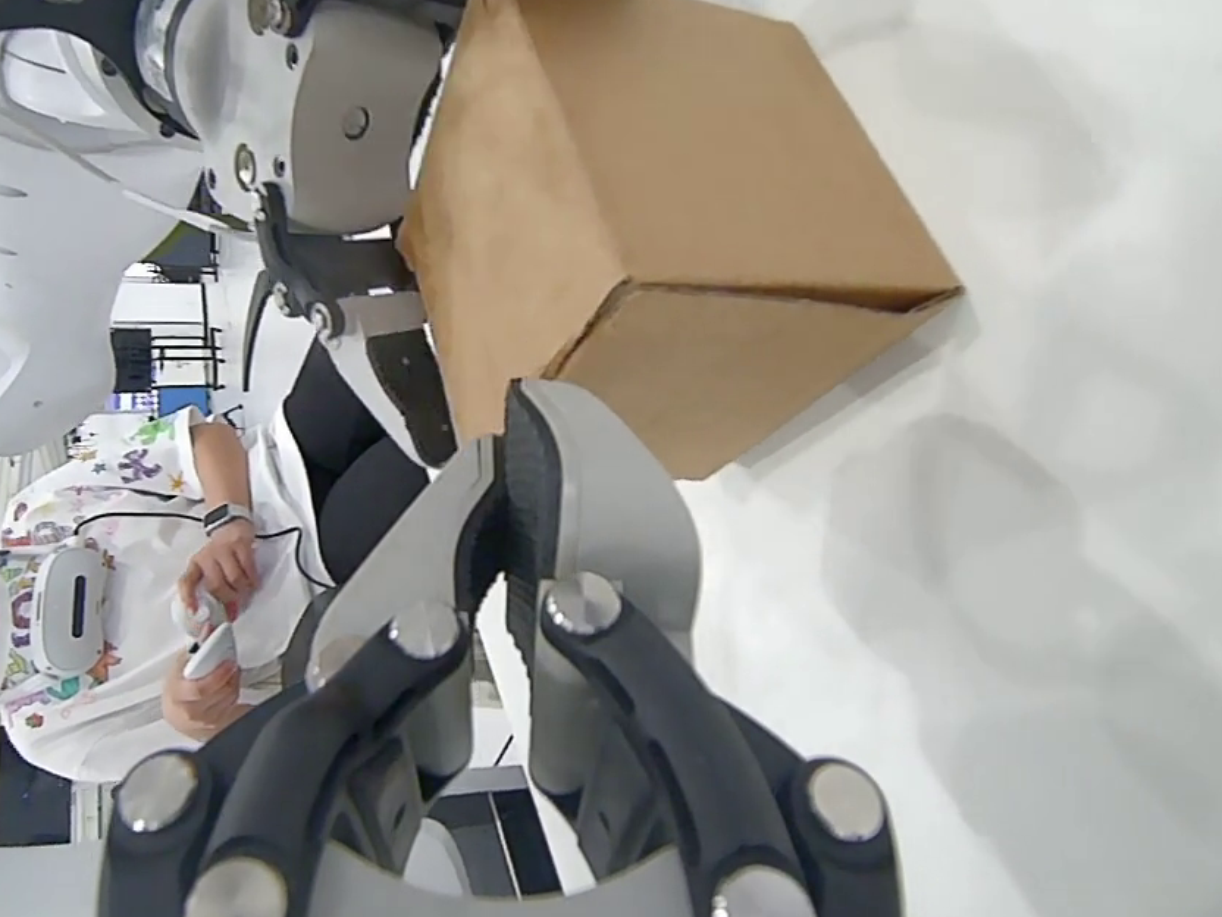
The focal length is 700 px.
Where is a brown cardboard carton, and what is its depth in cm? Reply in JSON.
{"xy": [651, 209], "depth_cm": 11.3}
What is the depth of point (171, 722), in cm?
80.1
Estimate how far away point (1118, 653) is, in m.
0.11
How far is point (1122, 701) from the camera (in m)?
0.11
